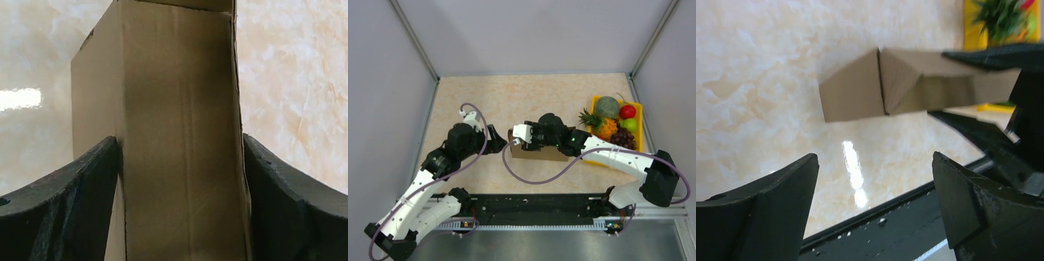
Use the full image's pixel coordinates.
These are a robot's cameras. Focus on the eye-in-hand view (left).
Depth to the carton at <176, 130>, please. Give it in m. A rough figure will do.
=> Roughly 0.14 m.
